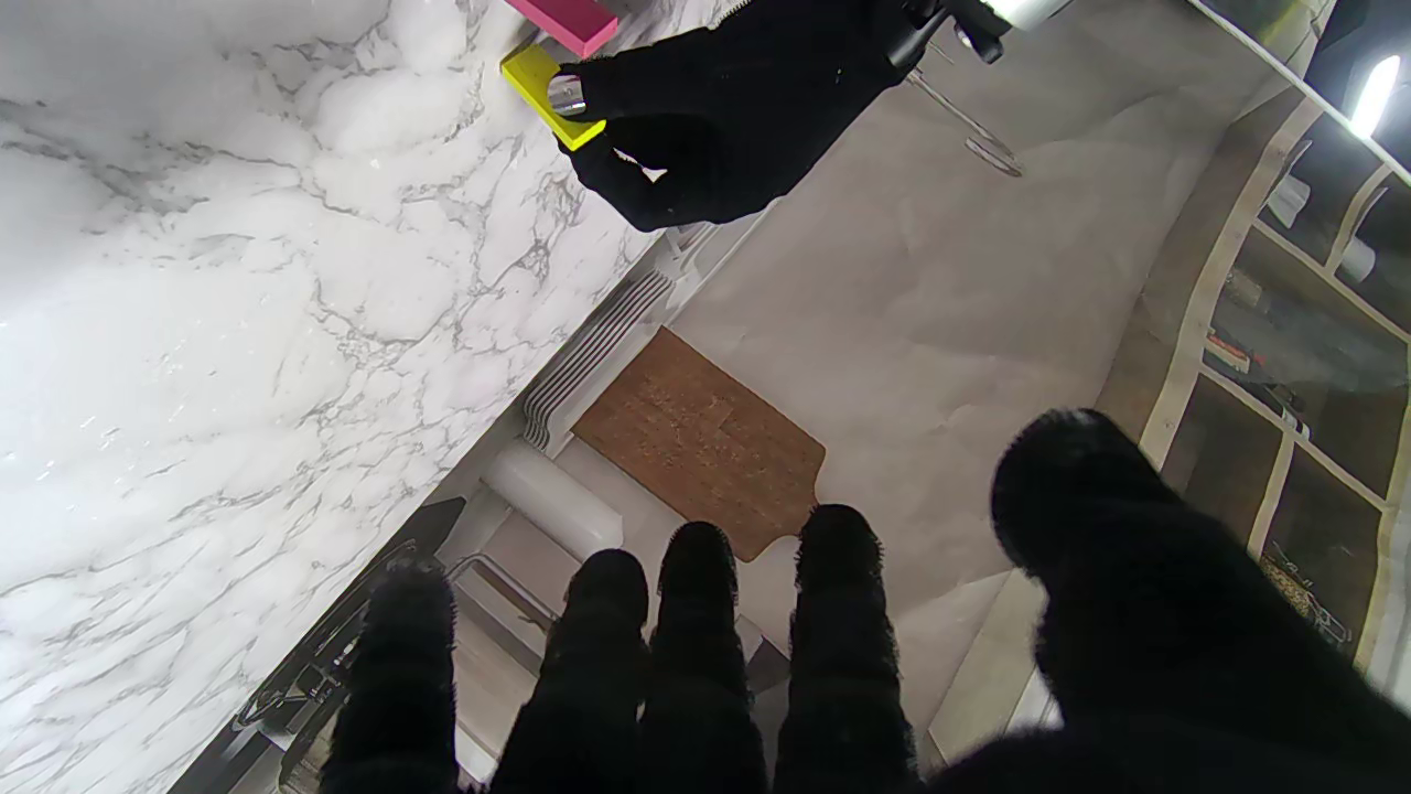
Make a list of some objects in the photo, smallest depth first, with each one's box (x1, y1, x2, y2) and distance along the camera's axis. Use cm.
white paper towel roll: [482, 439, 624, 561]; 63.5 cm
wooden cutting board: [573, 329, 826, 561]; 67.2 cm
wooden shelf cabinet: [1097, 90, 1411, 668]; 79.3 cm
metal hook: [906, 69, 1023, 178]; 83.2 cm
white paper towel roll: [1338, 236, 1376, 283]; 89.3 cm
white paper towel roll: [1267, 174, 1311, 227]; 90.7 cm

